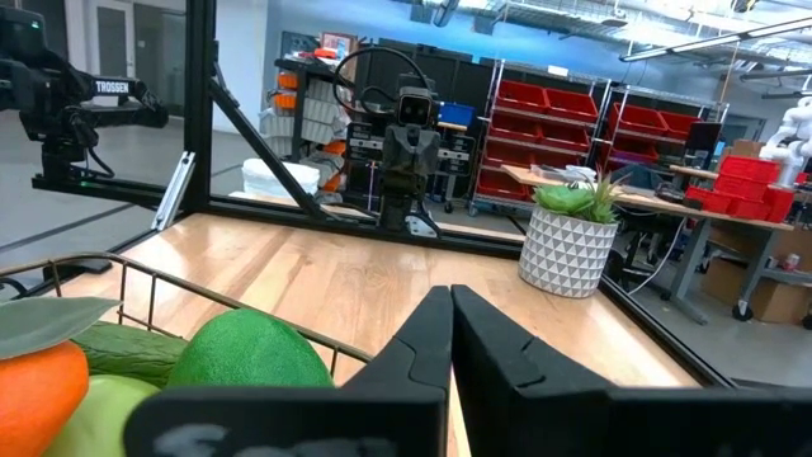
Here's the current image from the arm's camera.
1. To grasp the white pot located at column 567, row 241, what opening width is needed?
12 centimetres or so.
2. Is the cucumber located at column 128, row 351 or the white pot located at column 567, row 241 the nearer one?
It looks like the cucumber is nearer.
